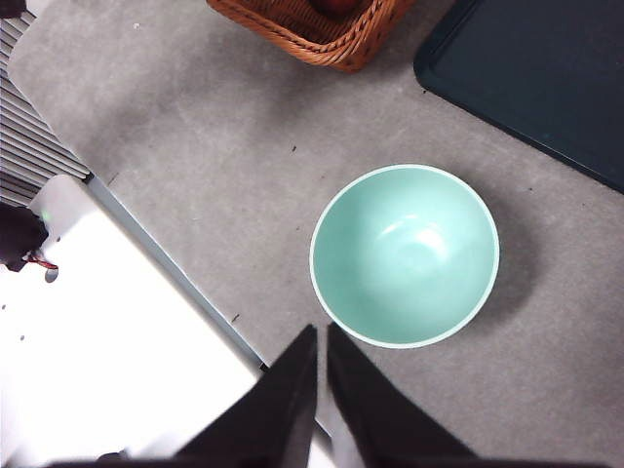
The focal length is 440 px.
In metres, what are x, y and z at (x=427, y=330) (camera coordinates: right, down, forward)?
(0.067, 0.060, 0.271)

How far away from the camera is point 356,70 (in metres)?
0.39

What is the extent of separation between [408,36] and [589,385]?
11.96 inches

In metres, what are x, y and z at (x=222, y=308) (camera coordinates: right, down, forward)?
(-0.083, 0.065, 0.376)

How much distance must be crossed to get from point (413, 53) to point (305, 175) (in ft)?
0.46

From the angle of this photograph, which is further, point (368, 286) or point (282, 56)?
point (282, 56)

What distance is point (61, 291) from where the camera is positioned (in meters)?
0.45

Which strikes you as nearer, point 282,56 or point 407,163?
point 407,163

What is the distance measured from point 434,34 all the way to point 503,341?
254 mm

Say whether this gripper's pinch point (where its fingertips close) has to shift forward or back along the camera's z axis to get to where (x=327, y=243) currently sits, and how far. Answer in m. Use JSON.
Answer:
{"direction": "forward", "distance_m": 0.176}

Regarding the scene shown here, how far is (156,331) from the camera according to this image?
393mm

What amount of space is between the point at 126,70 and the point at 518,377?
0.51 meters

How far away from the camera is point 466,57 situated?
0.36 meters

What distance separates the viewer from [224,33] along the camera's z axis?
474 mm

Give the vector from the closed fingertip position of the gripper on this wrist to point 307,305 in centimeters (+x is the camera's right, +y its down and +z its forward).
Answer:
(-1.1, 2.9, 22.8)

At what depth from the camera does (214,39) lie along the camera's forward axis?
0.48 m

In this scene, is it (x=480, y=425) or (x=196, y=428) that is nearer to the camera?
(x=480, y=425)

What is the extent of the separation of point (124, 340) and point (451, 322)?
0.969 ft

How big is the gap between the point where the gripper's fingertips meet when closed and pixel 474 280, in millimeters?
186

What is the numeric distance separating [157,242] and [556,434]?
13.98 inches

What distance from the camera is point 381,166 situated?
1.189ft

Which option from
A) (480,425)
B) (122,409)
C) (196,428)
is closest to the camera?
(480,425)

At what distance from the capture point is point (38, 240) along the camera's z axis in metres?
0.48

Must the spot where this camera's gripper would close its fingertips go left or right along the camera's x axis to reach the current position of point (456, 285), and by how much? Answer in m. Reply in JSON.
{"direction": "right", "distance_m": 0.092}

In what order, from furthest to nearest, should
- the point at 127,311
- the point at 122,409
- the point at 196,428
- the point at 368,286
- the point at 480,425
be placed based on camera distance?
the point at 127,311
the point at 122,409
the point at 196,428
the point at 368,286
the point at 480,425

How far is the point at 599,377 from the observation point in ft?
0.88

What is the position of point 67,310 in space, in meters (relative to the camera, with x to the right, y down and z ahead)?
(-0.249, 0.077, 0.437)
